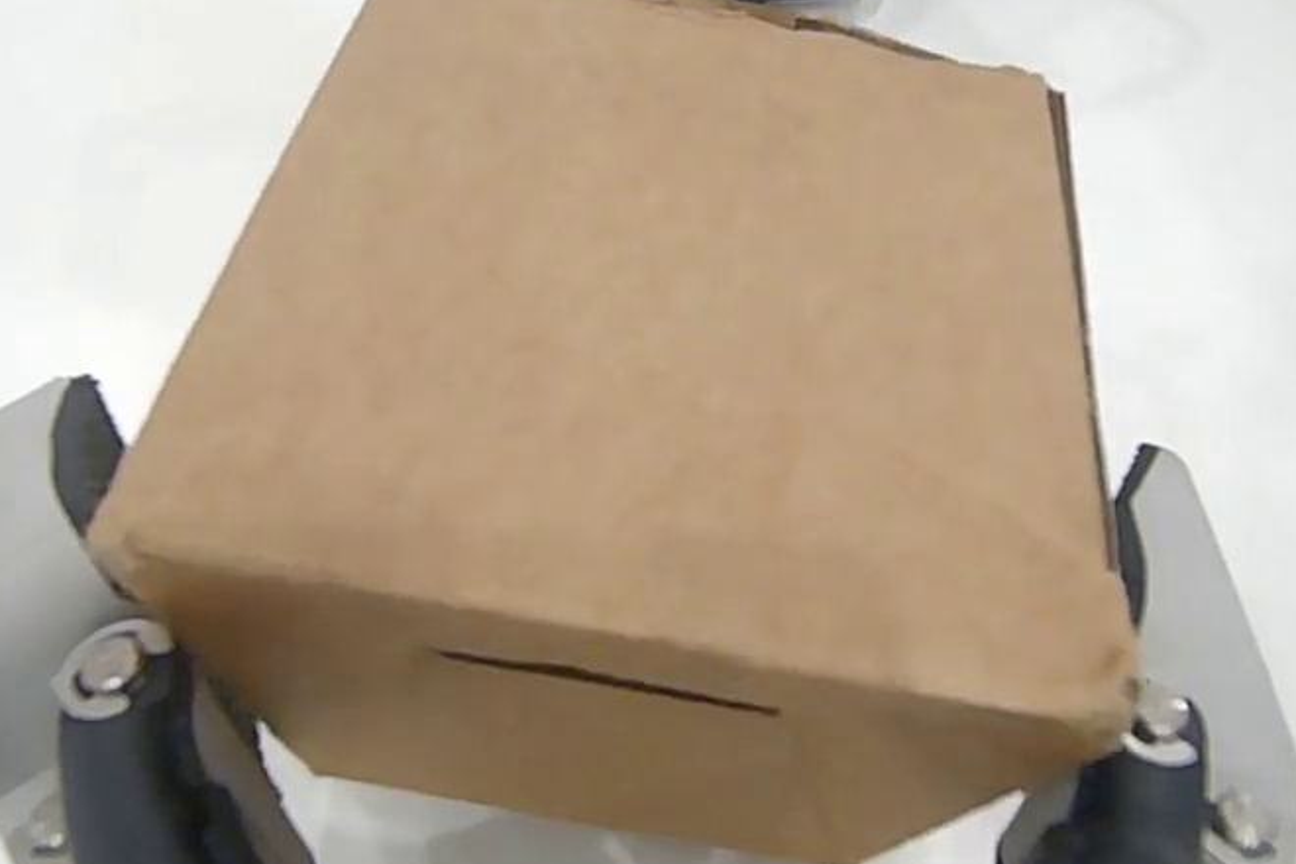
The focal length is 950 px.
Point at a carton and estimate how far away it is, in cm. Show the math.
Position in the image: (645, 374)
Opposite edges: (197, 320), (1102, 493)
Span in pixels = √((1102 − 197)² + (493 − 320)²) = 921 px
Real span ≈ 8.3 cm
Depth = focal length × real span / span in pixels = 950 × 8.3 / 921 = 8.6 cm
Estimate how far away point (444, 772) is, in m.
0.113
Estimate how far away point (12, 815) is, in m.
0.079
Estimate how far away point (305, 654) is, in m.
0.087
